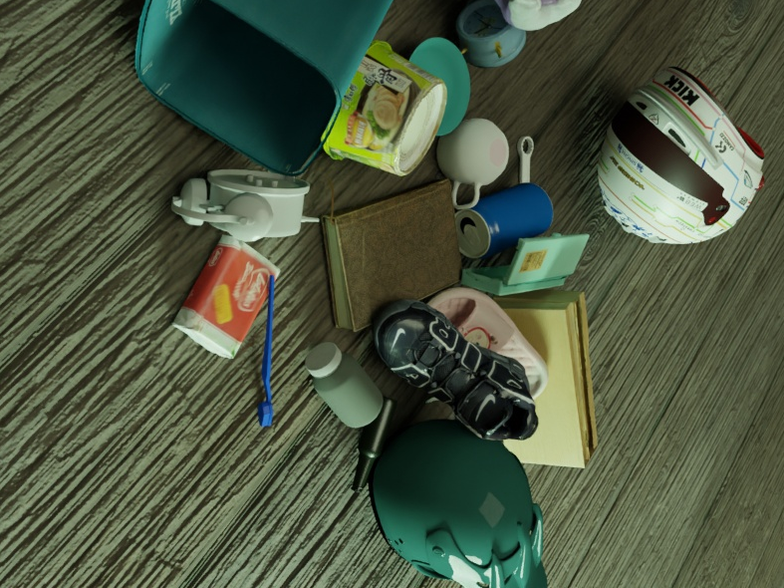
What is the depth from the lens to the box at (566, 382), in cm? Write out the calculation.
Edge pixels: (541, 291), (552, 466)
True size parallel to the image plane ≈ 25.3 cm
Size in the image = √((552 − 541)² + (466 − 291)²) = 175 px
Focal length ≈ 910 px
Depth = focal length × true size / size in the image = 910 × 25.3 / 175 = 131.6 cm
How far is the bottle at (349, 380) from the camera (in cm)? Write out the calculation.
Edge pixels: (312, 347), (374, 420)
True size parallel to the image plane ≈ 11.5 cm
Size in the image = √((374 − 312)² + (420 − 347)²) = 96 px
Depth = focal length × true size / size in the image = 910 × 11.5 / 96 = 109.0 cm
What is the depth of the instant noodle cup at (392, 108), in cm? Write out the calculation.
Edge pixels: (389, 44), (332, 158)
True size parallel to the image plane ≈ 14.5 cm
Size in the image = √((389 − 332)² + (158 − 44)²) = 127 px
Depth = focal length × true size / size in the image = 910 × 14.5 / 127 = 103.9 cm
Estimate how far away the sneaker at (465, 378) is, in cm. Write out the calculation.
Edge pixels: (377, 310), (536, 428)
True size parallel to the image plane ≈ 24.2 cm
Size in the image = √((536 − 377)² + (428 − 310)²) = 198 px
Depth = focal length × true size / size in the image = 910 × 24.2 / 198 = 111.2 cm
